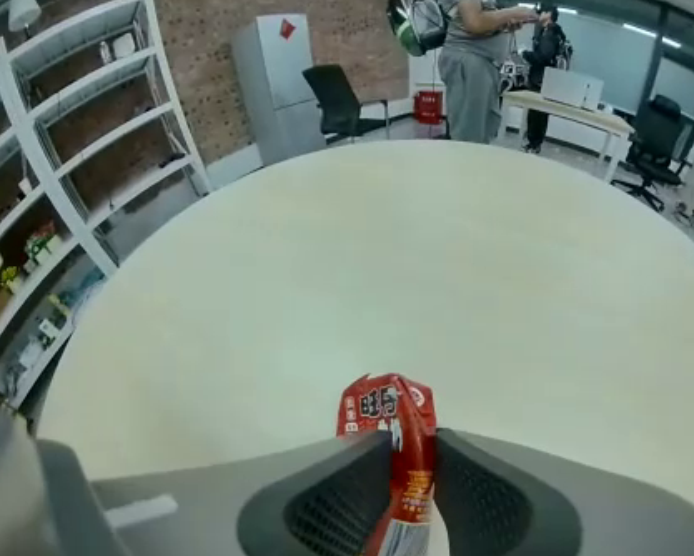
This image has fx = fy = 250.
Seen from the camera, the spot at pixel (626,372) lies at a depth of 4.6 in.
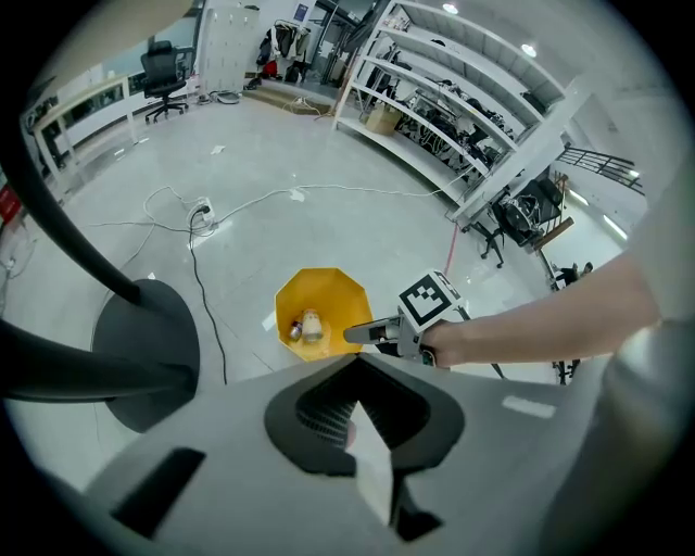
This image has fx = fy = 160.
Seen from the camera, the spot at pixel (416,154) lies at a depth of 66.8 in.
